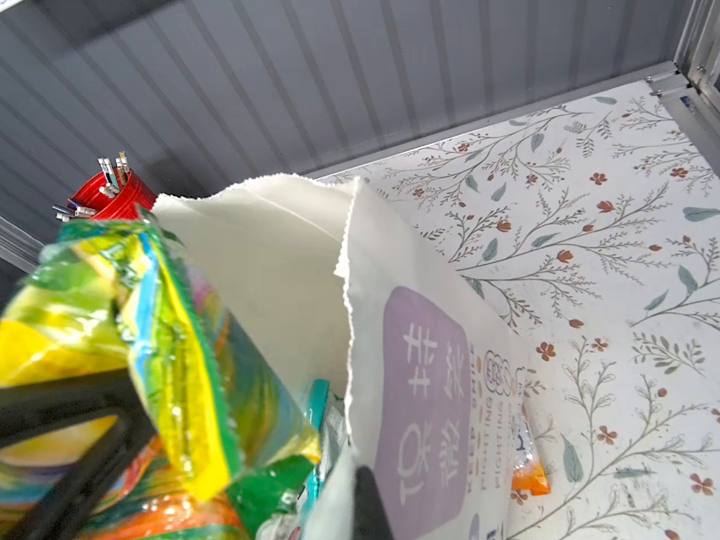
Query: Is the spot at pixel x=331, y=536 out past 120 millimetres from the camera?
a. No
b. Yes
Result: a
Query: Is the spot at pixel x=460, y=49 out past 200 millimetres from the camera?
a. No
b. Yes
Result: b
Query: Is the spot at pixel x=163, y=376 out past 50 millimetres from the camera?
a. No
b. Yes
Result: b
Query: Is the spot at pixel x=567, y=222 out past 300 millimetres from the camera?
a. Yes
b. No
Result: a
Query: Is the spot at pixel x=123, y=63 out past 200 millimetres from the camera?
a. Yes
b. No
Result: a
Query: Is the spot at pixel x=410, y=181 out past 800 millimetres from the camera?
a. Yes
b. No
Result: b
